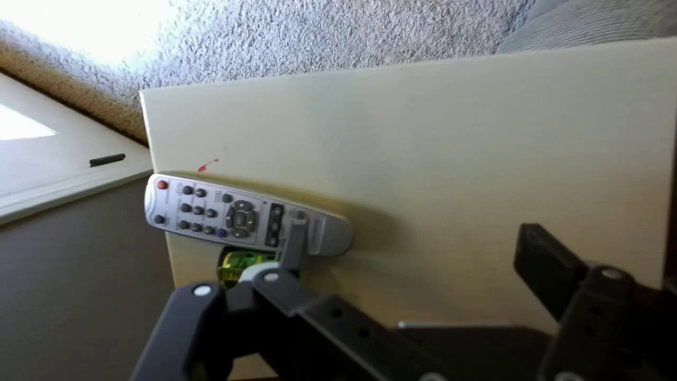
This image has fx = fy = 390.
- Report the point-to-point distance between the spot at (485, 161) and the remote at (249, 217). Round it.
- Approximately 19 cm.
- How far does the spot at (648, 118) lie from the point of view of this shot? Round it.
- Approximately 30 cm.
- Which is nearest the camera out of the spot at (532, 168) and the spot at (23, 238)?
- The spot at (532, 168).
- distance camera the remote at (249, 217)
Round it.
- Approximately 29 cm.
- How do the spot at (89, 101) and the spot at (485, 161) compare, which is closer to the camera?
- The spot at (485, 161).
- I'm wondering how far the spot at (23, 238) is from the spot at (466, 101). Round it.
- Approximately 57 cm.
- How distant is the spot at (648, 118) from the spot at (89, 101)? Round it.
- Approximately 122 cm.
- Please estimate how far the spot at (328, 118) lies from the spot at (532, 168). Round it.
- Approximately 17 cm.
